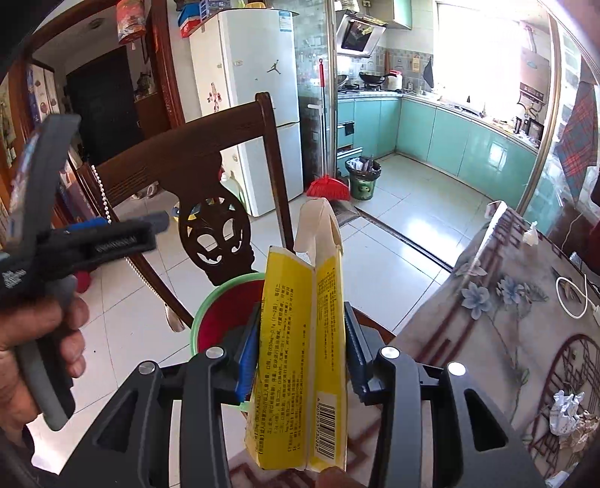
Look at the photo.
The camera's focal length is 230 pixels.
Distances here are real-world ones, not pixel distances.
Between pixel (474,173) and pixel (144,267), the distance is 9.0 ft.
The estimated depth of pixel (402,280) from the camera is 4.0 ft.
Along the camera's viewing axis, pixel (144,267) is 1.2 ft out.
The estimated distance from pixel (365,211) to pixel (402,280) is 2.1 ft.
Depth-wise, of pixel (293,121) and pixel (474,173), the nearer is pixel (293,121).
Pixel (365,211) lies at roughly 5.5 ft from the camera.
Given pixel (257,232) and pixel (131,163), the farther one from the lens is pixel (257,232).
